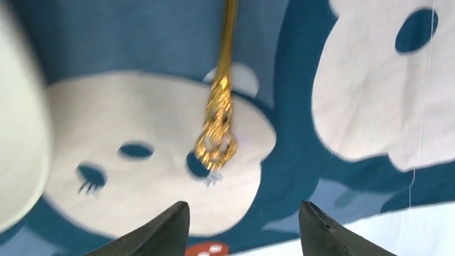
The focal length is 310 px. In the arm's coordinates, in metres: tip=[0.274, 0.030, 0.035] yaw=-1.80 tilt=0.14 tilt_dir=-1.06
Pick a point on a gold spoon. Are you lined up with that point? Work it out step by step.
Gold spoon: at (216, 144)
Going straight down, the gripper lands at: (238, 166)
Error right in the picture ≈ -0.011 m
Error up in the picture ≈ 0.016 m
Picture right, in the arm's axes = (cos(yaw), sin(yaw)) = (cos(-1.80), sin(-1.80)) = (-0.227, -0.974)
Picture up, in the arm's axes = (-sin(yaw), cos(yaw)) = (0.974, -0.227)
Move = error right × picture right + error up × picture up = -0.011 × (-0.227, -0.974) + 0.016 × (0.974, -0.227) = (0.018, 0.007) m
Target = tip + move = (0.274, 0.030) + (0.018, 0.007) = (0.292, 0.037) m
Distance to move = √(0.018² + 0.007²) = 0.019 m
Lined up (within 0.02 m)? 0.019 < 0.02, so yes
